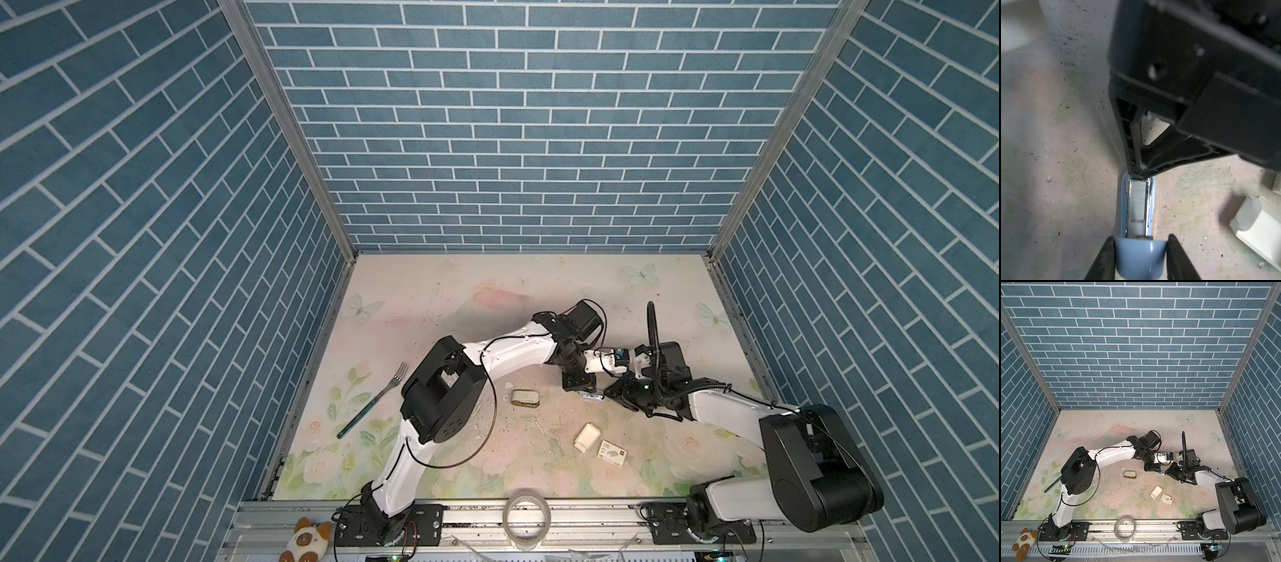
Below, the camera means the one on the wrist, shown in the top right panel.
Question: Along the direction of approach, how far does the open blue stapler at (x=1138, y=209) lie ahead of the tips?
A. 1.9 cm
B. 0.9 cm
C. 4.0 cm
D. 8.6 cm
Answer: C

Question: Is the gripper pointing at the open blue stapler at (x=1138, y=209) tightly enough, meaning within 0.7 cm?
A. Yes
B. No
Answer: B

